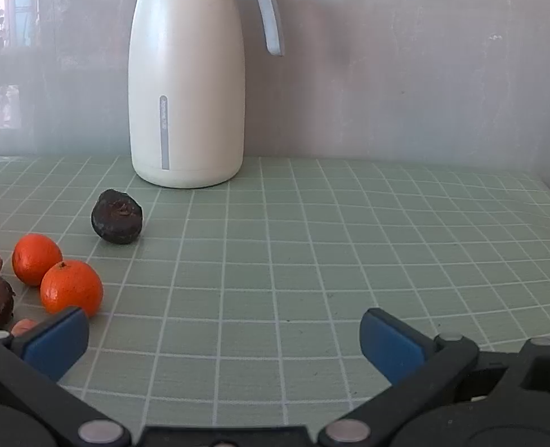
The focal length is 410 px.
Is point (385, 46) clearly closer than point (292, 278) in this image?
No

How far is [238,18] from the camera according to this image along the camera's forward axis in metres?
0.401

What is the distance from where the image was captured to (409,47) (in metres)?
0.510

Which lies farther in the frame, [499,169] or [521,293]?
[499,169]

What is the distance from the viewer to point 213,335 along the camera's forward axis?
0.854 ft

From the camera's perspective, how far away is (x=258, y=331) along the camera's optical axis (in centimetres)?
26.8

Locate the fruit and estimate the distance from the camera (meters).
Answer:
(71, 286), 0.239 meters

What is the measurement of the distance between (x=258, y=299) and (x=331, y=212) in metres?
0.156

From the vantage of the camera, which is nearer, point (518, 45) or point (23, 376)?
point (23, 376)

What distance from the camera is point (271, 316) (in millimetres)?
281

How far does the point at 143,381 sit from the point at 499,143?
589 millimetres

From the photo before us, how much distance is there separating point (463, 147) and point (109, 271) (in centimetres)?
51.1

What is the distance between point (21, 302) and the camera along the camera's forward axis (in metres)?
0.261

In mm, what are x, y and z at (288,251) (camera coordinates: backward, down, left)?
(-353, 24, -11)

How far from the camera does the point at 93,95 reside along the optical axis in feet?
1.695

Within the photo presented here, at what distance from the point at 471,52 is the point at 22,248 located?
0.585 meters

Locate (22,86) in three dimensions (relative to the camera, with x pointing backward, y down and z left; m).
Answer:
(-0.500, -0.196, 0.356)

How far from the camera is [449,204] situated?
1.509ft
